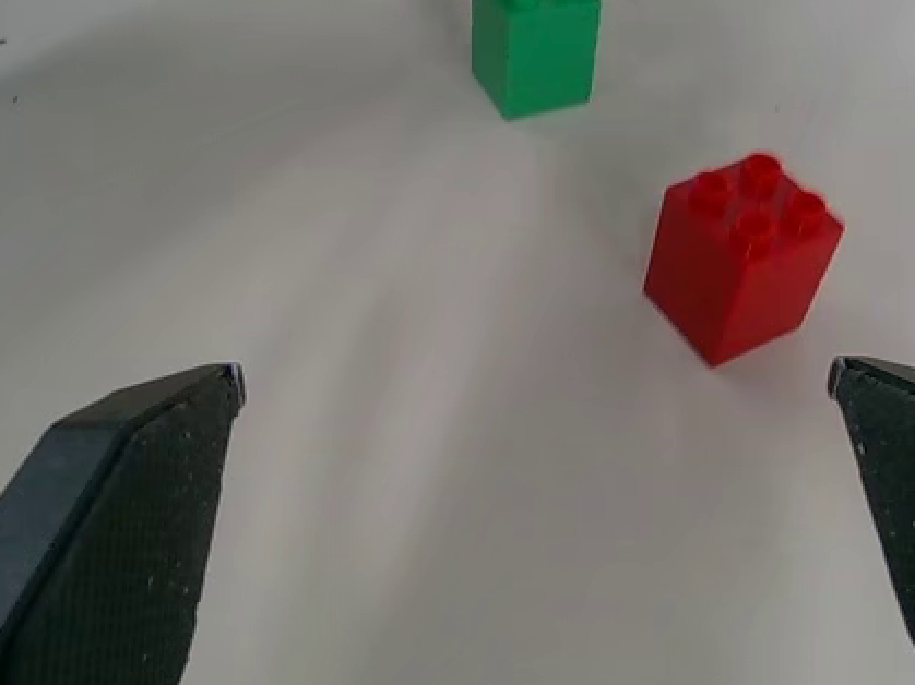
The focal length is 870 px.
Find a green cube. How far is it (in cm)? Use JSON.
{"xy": [536, 7], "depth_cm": 25.8}
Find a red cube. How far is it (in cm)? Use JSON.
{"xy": [747, 241], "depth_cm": 19.2}
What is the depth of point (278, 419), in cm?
20.9
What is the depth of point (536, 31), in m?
0.262
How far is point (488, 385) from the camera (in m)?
0.219
